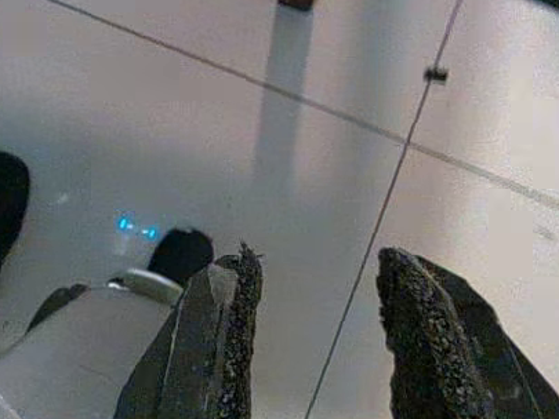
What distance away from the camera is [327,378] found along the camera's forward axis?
67.6 cm

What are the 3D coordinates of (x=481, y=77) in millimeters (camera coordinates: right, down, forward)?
(259, -170, 725)

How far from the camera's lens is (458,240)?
0.716m

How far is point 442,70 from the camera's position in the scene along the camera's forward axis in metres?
0.718

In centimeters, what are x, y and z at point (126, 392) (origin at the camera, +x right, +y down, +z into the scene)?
(-2.1, 2.5, 7.7)

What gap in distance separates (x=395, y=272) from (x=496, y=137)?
0.697 m

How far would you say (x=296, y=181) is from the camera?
2.245 feet

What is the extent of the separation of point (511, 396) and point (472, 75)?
2.347 feet

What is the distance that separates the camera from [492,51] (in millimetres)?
729

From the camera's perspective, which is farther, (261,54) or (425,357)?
(261,54)

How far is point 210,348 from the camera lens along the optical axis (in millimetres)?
80

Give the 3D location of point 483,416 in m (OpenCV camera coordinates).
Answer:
(0.026, 0.026, 0.071)

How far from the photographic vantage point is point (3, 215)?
615 millimetres

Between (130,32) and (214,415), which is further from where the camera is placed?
(130,32)

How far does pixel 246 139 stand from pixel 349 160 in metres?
0.130

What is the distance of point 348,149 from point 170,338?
0.631m

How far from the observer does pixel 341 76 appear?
702 millimetres

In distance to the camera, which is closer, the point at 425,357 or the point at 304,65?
the point at 425,357

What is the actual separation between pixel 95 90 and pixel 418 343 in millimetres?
646

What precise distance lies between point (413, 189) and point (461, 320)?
0.645 meters

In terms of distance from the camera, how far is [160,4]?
65.6 centimetres
